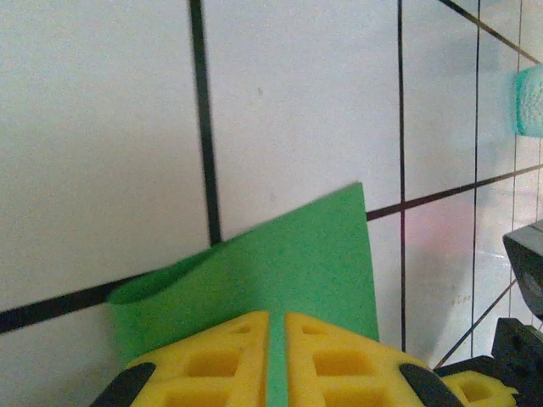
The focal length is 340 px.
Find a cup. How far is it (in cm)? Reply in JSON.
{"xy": [530, 100], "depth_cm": 25.3}
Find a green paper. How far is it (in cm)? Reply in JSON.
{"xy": [297, 254], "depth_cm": 10.6}
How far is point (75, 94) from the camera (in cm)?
6.3
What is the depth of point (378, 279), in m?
0.14
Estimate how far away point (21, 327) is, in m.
0.06
